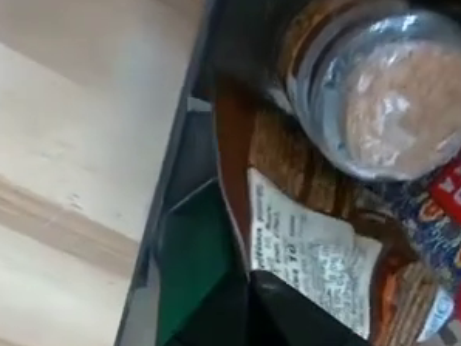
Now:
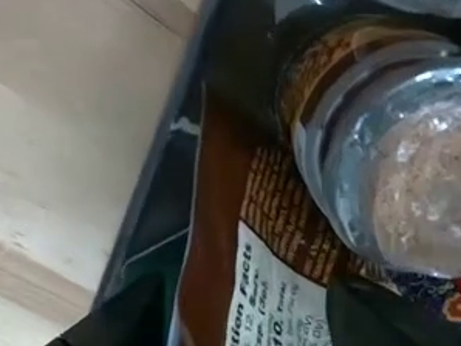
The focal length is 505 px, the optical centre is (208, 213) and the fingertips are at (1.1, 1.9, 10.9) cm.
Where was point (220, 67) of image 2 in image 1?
[225, 43]
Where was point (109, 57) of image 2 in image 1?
[134, 41]
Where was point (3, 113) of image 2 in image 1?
[55, 95]
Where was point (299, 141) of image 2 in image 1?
[292, 89]
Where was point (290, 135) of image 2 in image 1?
[285, 86]
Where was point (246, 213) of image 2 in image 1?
[256, 161]
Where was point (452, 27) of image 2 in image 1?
out of view
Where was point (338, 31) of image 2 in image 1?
[315, 2]
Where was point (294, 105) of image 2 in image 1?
[286, 63]
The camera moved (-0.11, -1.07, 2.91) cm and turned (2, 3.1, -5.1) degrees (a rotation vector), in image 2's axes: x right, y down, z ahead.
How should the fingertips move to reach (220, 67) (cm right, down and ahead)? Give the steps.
Match in image 1: (225, 43)
Lens distortion: small
Without the rotation = (225, 43) rotated by (-2, -3.1, 5.1) degrees = (212, 64)
Parallax in x = 212 − 220 = -8 px, too small to triangulate
Depth by eye ≈ 12.8 cm
Right of the camera = (x − centre x) × depth / focal length = (220 − 208) × 12.8 / 505 = 0.3 cm
Down from the camera = (y − centre y) × depth / focal length = (67 − 213) × 12.8 / 505 = -3.7 cm
From the fingertips = (right, down, depth) − fingertips = (0.3, -3.7, 12.8) − (1.1, 1.9, 10.9) = (-0.8, -5.6, 1.9) cm
Would the fingertips close on that exact spot? no
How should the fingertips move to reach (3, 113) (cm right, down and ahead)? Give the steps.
Match in image 1: (55, 95)
Lens distortion: small
Without the rotation = (55, 95) rotated by (-2, -3.1, 5.1) degrees = (37, 97)
Parallax in x = 37 − 3 = 34 px
Pixels from centre = 37 − 208 = -171 px
Depth = (focal length × move right − pixels from centre × move ahead) / parallax = (505 × (-0.11) − (-171) × 2.91) / 34 = (-55.55 − (-497.61)) / 34 = 442.06 / 34 = 13.0 cm
Right of the camera = (x − centre x) × depth / focal length = (3 − 208) × 13.0 / 505 = -5.3 cm
Down from the camera = (y − centre y) × depth / focal length = (113 − 213) × 13.0 / 505 = -2.6 cm
From the fingertips = (right, down, depth) − fingertips = (-5.3, -2.6, 13.0) − (1.1, 1.9, 10.9) = (-6.4, -4.5, 2.1) cm
Would the fingertips close on that exact spot? no
